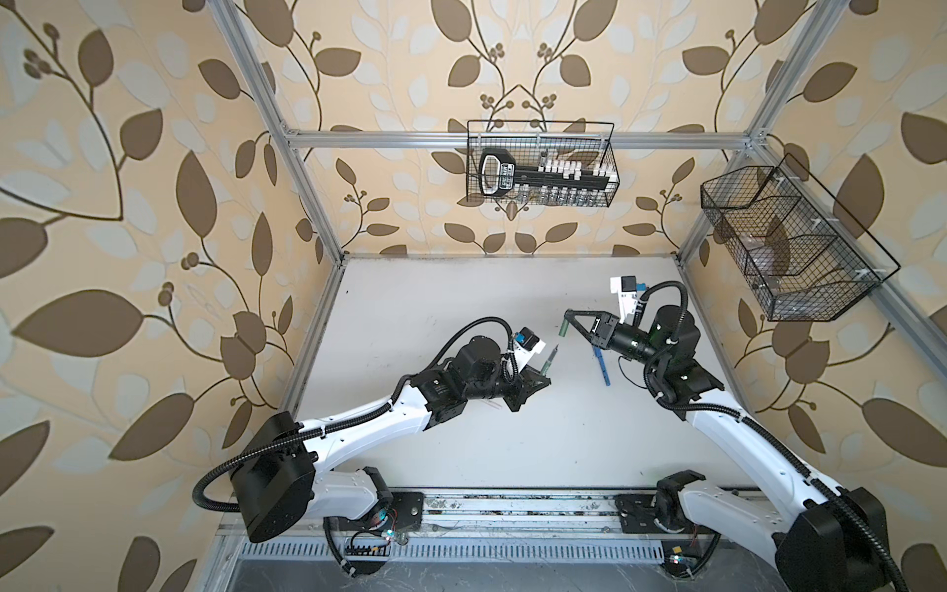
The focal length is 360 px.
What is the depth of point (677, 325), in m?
0.547
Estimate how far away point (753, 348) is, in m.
0.943
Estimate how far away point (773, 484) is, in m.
0.445
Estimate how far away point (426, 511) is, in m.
0.762
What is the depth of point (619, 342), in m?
0.657
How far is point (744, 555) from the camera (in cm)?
70.7
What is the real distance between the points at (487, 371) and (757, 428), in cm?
38.4
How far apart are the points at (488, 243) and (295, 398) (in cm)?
72.5
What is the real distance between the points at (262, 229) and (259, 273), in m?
0.108
